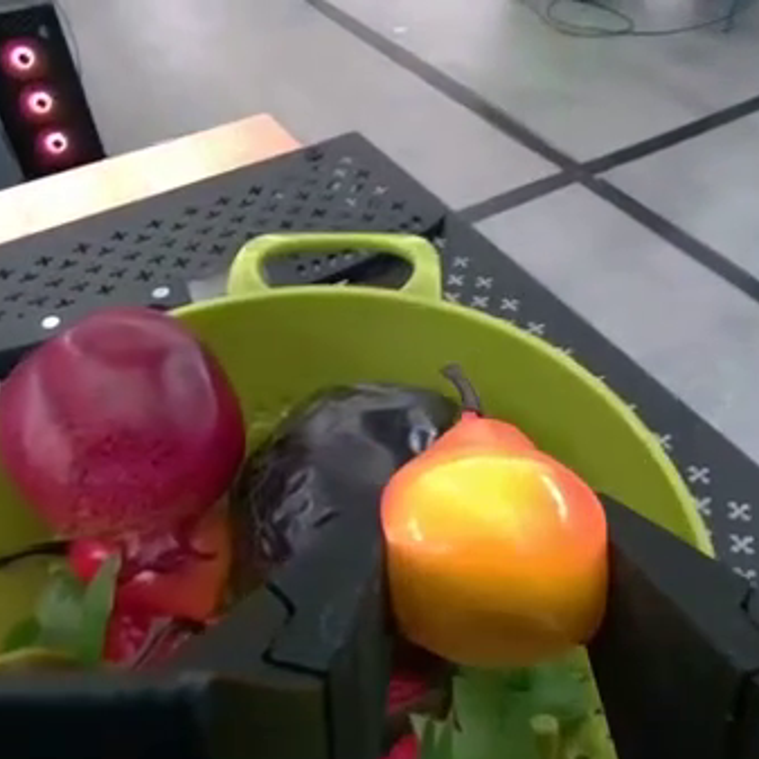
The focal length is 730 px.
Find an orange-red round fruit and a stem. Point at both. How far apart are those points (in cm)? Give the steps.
Orange-red round fruit: at (494, 519), depth ≈ 8.8 cm
Stem: at (453, 372), depth ≈ 17.6 cm
Difference across the image ≈ 2.1 cm
Depth difference = 17.6 − 8.8 = 8.8 cm
Total distance = √(difference across the image² + depth difference²) = √(2.1² + 8.8²) = 9.0 cm
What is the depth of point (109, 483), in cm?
13.2
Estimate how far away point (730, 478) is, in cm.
22.4
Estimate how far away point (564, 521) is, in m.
0.090
